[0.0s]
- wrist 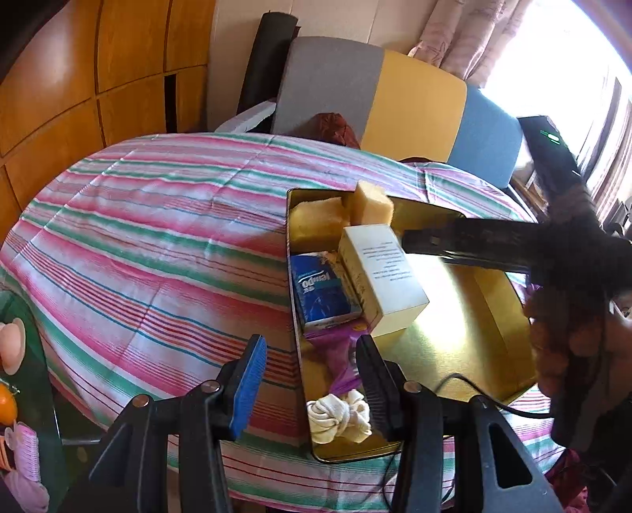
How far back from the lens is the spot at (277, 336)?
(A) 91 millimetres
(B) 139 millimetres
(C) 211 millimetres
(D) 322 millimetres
(C) 211 millimetres

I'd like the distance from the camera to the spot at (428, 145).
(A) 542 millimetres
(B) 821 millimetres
(B) 821 millimetres

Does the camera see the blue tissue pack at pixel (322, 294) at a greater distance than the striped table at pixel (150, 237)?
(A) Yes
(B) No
(B) No

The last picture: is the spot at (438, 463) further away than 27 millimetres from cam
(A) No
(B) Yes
(B) Yes

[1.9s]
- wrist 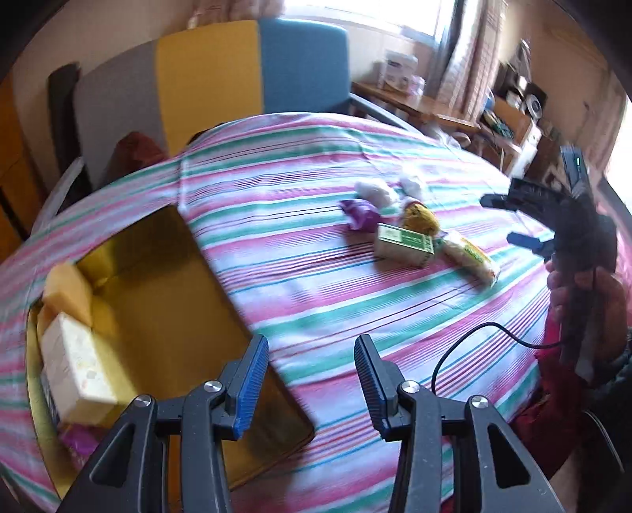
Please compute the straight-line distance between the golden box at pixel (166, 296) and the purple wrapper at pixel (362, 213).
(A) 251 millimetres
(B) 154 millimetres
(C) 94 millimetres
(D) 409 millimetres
(A) 251 millimetres

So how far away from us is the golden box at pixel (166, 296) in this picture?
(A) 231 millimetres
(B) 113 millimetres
(A) 231 millimetres

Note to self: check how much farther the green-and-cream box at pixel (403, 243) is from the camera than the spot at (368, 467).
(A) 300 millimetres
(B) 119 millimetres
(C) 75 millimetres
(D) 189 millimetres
(B) 119 millimetres

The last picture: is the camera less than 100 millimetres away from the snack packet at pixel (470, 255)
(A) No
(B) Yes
(A) No

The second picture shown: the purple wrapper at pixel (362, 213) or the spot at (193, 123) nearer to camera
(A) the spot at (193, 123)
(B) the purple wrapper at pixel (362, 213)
(B) the purple wrapper at pixel (362, 213)

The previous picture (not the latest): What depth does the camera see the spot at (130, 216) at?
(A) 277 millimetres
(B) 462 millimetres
(A) 277 millimetres

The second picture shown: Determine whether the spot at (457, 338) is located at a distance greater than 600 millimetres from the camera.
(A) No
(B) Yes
(A) No

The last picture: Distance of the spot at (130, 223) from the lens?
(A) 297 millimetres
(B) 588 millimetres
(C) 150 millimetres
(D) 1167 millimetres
(A) 297 millimetres

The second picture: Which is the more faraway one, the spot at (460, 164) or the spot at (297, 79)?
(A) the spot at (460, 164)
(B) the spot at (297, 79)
(B) the spot at (297, 79)

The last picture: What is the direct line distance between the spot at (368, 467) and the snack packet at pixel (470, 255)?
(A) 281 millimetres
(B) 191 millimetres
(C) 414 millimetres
(A) 281 millimetres

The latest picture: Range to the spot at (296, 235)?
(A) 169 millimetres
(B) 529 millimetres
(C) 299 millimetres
(C) 299 millimetres

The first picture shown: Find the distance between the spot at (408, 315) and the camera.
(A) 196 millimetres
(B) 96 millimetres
(A) 196 millimetres

